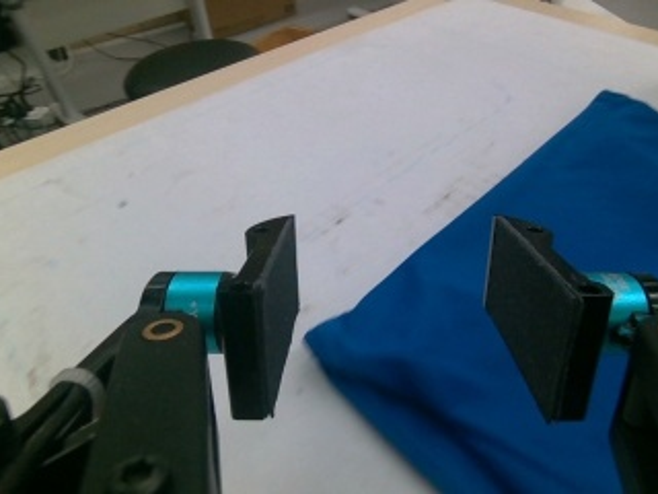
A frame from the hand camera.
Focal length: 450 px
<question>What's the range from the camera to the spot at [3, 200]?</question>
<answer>I'd say 0.320 m.</answer>
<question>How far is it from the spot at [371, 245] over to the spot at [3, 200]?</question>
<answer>approx 0.259 m</answer>
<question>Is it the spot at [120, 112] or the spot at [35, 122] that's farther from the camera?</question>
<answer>The spot at [35, 122] is the more distant one.</answer>
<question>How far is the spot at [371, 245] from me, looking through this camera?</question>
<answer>I'd estimate 0.271 m.</answer>
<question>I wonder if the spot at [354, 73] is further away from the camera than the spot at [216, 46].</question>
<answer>Nope</answer>
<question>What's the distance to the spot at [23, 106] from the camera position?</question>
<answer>The spot at [23, 106] sits about 1.597 m away.</answer>
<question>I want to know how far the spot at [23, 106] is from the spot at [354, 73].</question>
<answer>It comes to 1.610 m.</answer>
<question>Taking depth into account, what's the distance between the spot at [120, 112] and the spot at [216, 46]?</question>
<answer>It's about 0.787 m.</answer>
